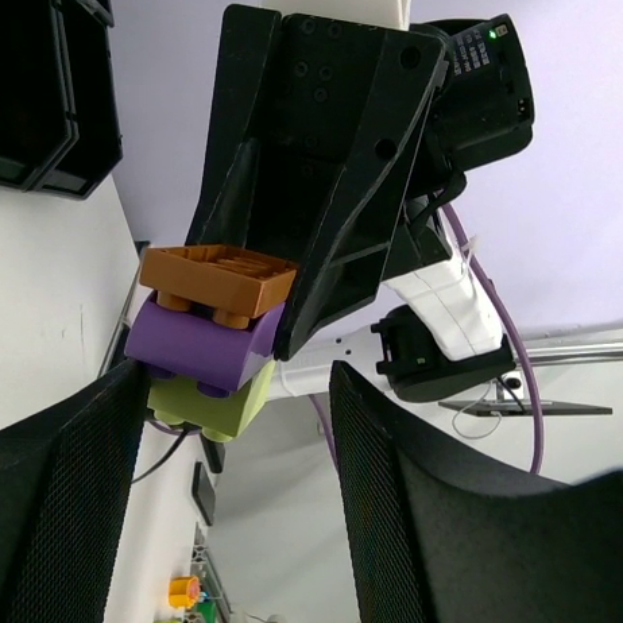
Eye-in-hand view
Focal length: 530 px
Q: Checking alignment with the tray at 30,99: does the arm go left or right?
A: Left, as far as I can tell.
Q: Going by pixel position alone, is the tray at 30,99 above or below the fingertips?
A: The tray at 30,99 appears above the fingertips in the picture.
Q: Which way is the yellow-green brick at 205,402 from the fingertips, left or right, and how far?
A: I'd say 0.8 cm left.
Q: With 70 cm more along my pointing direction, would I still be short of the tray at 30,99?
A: no
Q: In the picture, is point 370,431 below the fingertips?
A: Yes.
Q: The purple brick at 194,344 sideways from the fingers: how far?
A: Best guess: 0.9 cm left.
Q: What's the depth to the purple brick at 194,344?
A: It's 12.7 cm away.
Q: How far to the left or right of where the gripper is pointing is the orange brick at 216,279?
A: About 0.4 cm left, I think.
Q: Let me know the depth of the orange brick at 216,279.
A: Looks like 12.6 cm.
